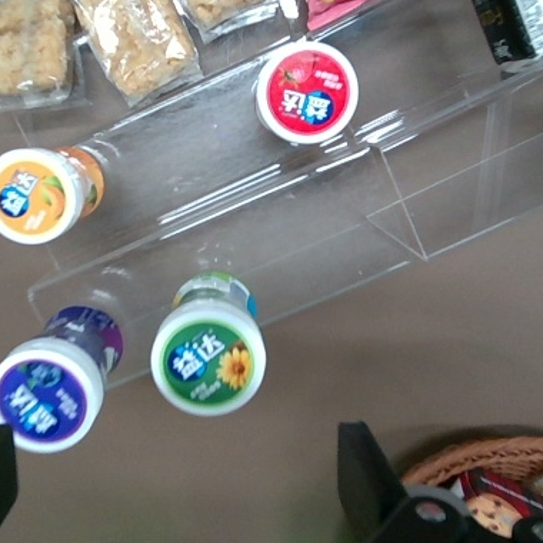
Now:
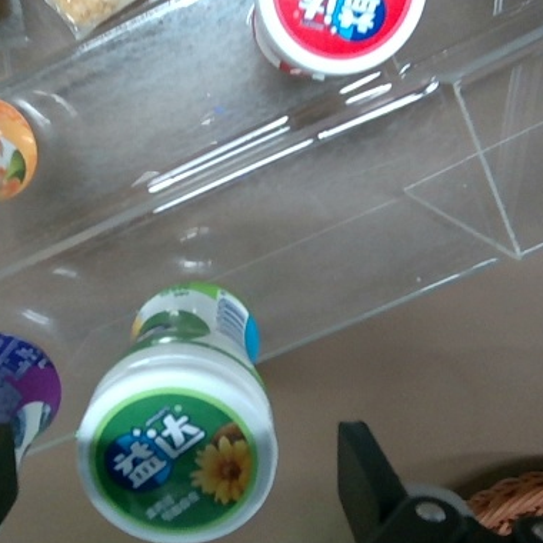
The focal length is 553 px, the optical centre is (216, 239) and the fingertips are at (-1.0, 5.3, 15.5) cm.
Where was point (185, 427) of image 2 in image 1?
[214, 342]
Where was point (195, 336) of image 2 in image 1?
[217, 296]
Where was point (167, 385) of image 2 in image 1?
[204, 318]
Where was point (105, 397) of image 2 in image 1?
[167, 327]
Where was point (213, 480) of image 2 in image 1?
[229, 374]
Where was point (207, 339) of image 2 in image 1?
[225, 298]
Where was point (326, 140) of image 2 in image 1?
[301, 182]
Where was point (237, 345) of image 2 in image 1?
[242, 305]
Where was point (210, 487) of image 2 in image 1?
[227, 378]
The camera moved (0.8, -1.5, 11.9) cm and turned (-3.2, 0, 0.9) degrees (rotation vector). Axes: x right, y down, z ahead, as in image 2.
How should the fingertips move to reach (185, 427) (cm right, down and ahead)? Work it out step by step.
Match in image 1: (214, 342)
Lens distortion: small
Corrected for the turn = (214, 342) rotated by (3.2, 0, -0.9) degrees = (215, 310)
Parallax in y = 310 − 427 = -117 px
Pixels from centre = 310 − 239 = 71 px
Depth = (focal length × move down − pixels from centre × move ahead) / parallax = (553 × (-1.5) − 71 × 11.9) / (-117) = (-829.5 − 844.9) / (-117) = -1674.4 / (-117) = 14.3 cm
Right of the camera = (x − centre x) × depth / focal length = (185 − 216) × 14.3 / 553 = -0.8 cm
Down from the camera = (y − centre y) × depth / focal length = (427 − 239) × 14.3 / 553 = 4.9 cm
Offset = (right, down, depth) − fingertips = (-0.8, 4.9, 14.3) − (-1.0, 5.3, 15.5) = (0.2, -0.4, -1.2) cm
Between the fingers? yes
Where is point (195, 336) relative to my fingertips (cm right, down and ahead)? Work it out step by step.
Match in image 1: (217, 296)
Lens distortion: small
Corrected for the turn = (217, 296) rotated by (3.2, 0, -0.9) degrees = (218, 265)
Parallax in y = 265 − 336 = -71 px
Pixels from centre = 265 − 239 = 26 px
Depth = (focal length × move down − pixels from centre × move ahead) / parallax = (553 × (-1.5) − 26 × 11.9) / (-71) = (-829.5 − 309.4) / (-71) = -1138.9 / (-71) = 16.0 cm
Right of the camera = (x − centre x) × depth / focal length = (195 − 216) × 16.0 / 553 = -0.6 cm
Down from the camera = (y − centre y) × depth / focal length = (336 − 239) × 16.0 / 553 = 2.8 cm
Offset = (right, down, depth) − fingertips = (-0.6, 2.8, 16.0) − (-1.0, 5.3, 15.5) = (0.4, -2.5, 0.5) cm
Between the fingers? no
